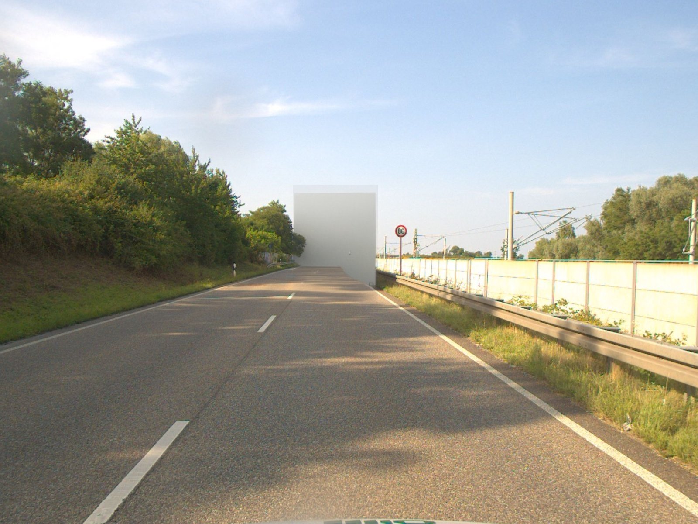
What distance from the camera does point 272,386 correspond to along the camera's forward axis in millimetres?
8370

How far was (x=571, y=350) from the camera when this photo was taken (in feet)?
37.0

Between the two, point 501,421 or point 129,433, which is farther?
point 501,421

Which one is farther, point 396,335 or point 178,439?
point 396,335

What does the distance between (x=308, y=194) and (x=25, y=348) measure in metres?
21.0

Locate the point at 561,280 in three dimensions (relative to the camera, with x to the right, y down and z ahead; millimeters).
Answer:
(11194, 900, 37211)

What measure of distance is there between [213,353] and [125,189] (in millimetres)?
30287

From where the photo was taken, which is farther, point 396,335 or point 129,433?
point 396,335

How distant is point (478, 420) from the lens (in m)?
6.91

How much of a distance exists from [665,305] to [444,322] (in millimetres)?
12927

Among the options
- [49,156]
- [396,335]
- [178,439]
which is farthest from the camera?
[49,156]

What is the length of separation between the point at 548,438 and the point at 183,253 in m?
41.8

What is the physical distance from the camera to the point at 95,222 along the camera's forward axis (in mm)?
32841

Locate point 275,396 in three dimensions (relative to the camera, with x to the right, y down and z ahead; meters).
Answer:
(-0.82, 1.43, 7.86)

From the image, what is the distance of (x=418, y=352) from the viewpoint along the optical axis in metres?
11.9

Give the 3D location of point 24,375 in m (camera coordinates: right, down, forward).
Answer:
(-4.14, 1.38, 8.94)

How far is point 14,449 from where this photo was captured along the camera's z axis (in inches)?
218

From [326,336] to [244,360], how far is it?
3773mm

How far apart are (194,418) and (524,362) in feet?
18.1

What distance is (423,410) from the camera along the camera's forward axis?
24.1 feet

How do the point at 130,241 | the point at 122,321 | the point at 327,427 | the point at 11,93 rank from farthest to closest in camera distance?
the point at 11,93 → the point at 130,241 → the point at 122,321 → the point at 327,427

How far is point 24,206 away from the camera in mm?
27598

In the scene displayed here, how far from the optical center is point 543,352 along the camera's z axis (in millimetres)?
10625
